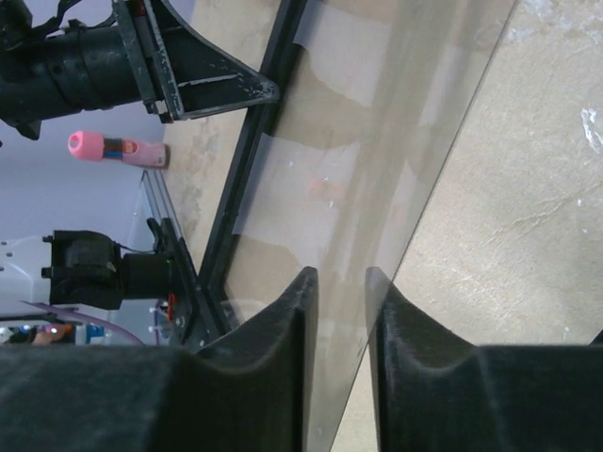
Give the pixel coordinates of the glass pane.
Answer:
(382, 141)

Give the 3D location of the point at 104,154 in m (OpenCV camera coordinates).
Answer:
(-0.288, -0.104, 0.635)

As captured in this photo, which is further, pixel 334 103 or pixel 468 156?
pixel 334 103

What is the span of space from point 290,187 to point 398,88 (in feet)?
0.435

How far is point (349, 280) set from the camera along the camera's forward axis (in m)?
0.273

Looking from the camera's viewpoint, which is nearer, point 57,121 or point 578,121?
point 578,121

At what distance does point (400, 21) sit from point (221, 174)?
11.37 inches

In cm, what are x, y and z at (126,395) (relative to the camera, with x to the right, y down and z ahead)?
(-1.3, 1.3, 3.3)

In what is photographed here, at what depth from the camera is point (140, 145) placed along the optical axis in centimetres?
66.1

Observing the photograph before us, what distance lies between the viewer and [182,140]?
0.625 meters

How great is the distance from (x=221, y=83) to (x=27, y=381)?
0.323 m

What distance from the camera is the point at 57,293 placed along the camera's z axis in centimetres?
48.7

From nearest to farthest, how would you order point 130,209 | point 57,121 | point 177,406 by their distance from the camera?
point 177,406
point 57,121
point 130,209

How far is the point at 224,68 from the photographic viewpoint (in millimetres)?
327

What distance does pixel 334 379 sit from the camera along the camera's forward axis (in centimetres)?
27.9

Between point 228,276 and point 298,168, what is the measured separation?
0.541 ft

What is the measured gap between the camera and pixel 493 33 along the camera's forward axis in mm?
191

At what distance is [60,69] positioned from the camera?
0.312 meters
